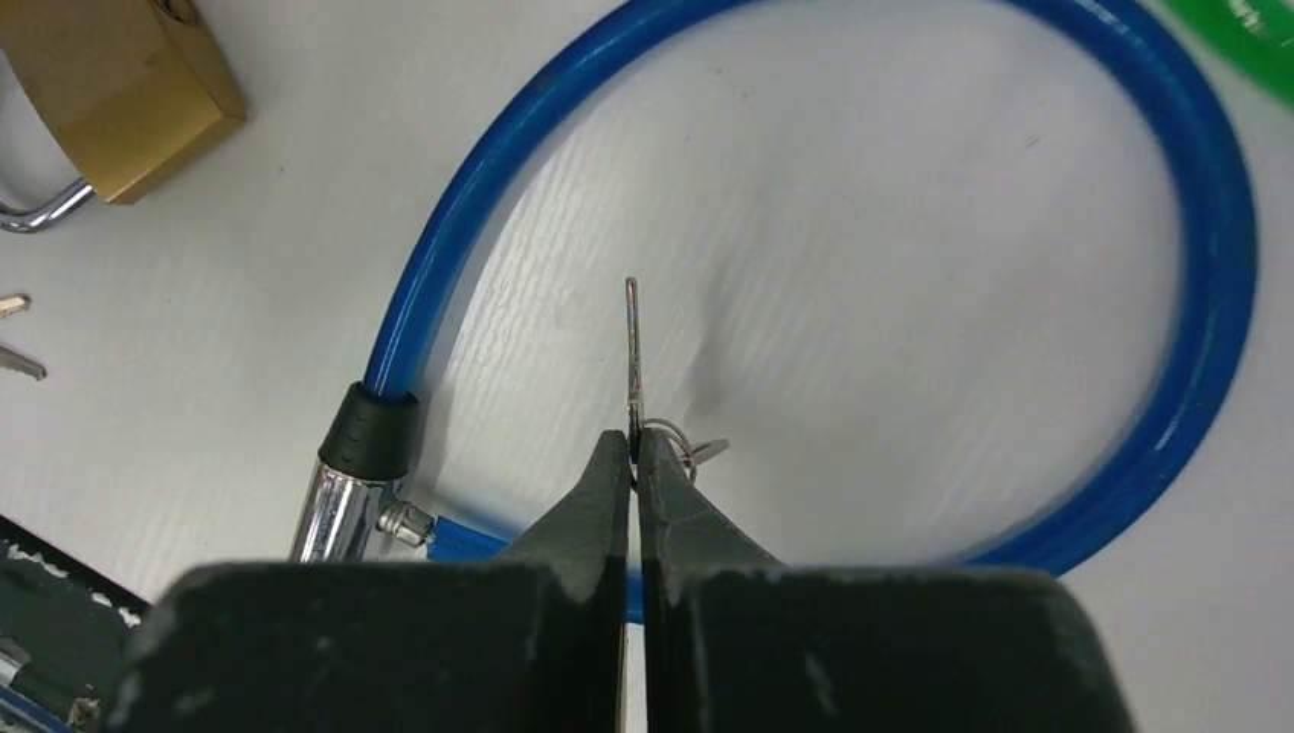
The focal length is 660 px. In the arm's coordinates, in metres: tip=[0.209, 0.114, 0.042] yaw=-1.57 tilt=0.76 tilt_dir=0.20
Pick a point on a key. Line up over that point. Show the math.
Key: at (632, 345)
Spot straight below the gripper: (660, 412)
Error right in the picture ~ -0.007 m
Error up in the picture ~ 0.019 m
Picture right, in the arm's axes = (cos(yaw), sin(yaw)) = (cos(-1.57), sin(-1.57)) = (0.001, -1.000)
Picture up, in the arm's axes = (-sin(yaw), cos(yaw)) = (1.000, 0.001)
Move = error right * picture right + error up * picture up = -0.007 * (0.001, -1.000) + 0.019 * (1.000, 0.001) = (0.019, 0.007) m
New position = tip + move = (0.209, 0.114) + (0.019, 0.007) = (0.228, 0.121) m
Length of the move = sqrt(0.019**2 + 0.007**2) = 0.02025 m
Lined up before moving (within 0.02 m)? 0.02025 >= 0.02, so no
